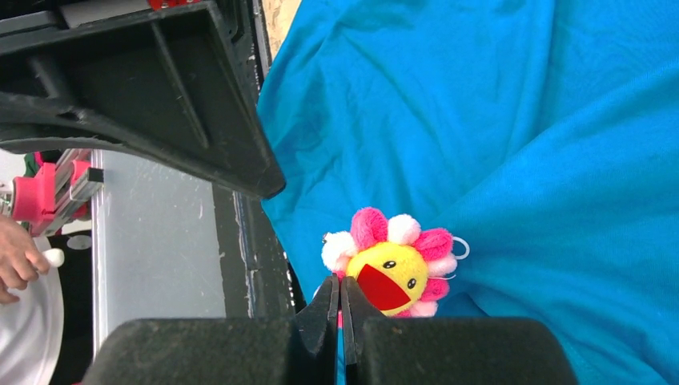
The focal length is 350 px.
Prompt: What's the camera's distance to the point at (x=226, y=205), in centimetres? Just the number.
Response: 41.2

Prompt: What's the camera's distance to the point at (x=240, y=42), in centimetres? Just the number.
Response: 42.9

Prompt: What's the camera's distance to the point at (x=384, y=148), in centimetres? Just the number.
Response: 28.3

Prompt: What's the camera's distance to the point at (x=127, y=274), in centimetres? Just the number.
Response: 59.3

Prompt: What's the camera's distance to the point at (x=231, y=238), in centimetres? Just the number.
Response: 40.1

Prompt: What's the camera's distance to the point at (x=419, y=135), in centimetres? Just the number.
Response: 26.4

